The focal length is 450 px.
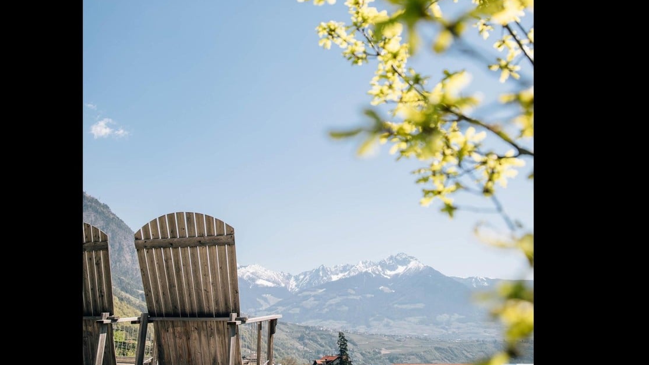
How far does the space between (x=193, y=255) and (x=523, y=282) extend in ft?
10.4

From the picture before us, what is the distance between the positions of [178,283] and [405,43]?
9.44 ft

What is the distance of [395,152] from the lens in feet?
3.03

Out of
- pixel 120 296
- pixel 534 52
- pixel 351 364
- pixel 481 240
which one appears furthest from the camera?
pixel 120 296

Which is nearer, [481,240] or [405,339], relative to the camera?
[481,240]

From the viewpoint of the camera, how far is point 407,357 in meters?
54.2

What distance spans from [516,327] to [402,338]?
8421 centimetres

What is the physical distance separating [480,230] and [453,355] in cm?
5602

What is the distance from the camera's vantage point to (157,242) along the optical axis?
349 centimetres

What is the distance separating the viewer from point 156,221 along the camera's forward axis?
3.46 metres

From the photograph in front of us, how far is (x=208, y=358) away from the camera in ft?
11.1

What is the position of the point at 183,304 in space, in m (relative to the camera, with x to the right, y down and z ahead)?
(-1.10, 0.95, 3.44)

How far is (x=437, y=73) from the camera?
86cm

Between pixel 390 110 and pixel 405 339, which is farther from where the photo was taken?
pixel 405 339

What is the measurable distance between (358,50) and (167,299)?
2833mm

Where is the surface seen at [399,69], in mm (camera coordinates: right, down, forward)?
(189, -285, 1144)

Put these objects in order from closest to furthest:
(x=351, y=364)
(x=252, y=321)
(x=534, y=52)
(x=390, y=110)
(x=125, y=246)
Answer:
(x=534, y=52)
(x=390, y=110)
(x=252, y=321)
(x=351, y=364)
(x=125, y=246)

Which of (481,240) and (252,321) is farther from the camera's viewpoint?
(252,321)

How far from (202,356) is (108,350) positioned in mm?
735

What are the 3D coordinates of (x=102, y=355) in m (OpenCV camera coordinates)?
(-1.62, 1.27, 3.23)

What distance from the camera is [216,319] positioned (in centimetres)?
329

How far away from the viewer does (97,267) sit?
3.44 meters

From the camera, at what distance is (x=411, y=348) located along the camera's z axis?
65.9 m
